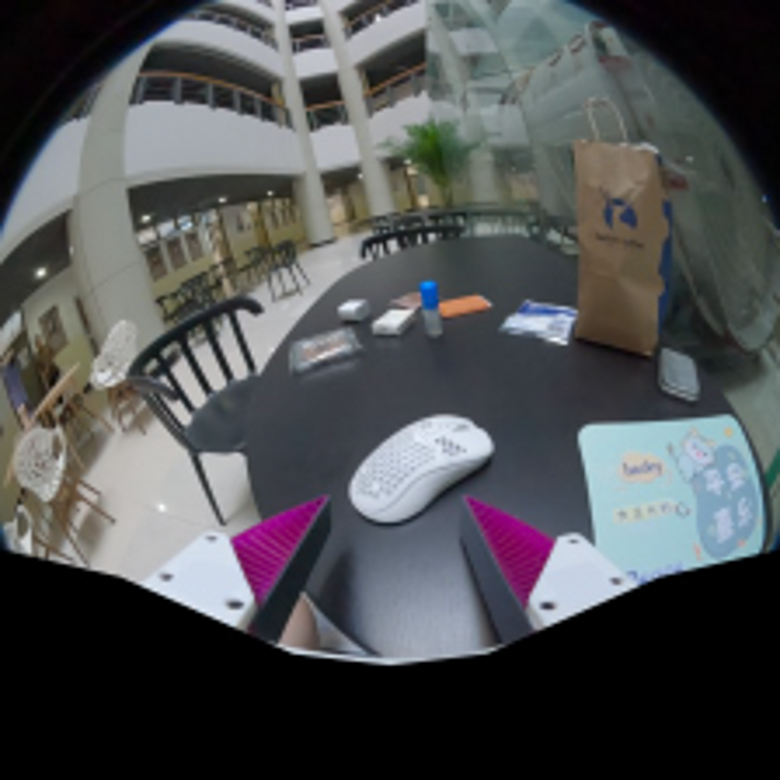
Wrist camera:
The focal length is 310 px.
<question>Along the viewing direction, how far away is the brown paper bag in centimeters?</question>
<answer>about 23.3 centimetres</answer>
<question>would the white computer mouse be more than 3 centimetres across</question>
<answer>yes</answer>
<question>How far away from the viewer does the white computer mouse sit in centimeters?</question>
<answer>about 21.8 centimetres</answer>
<question>Could you work out the distance between the white computer mouse at pixel (430, 457) and the brown paper bag at pixel (625, 228) in centimeters?</question>
<answer>about 34.3 centimetres</answer>
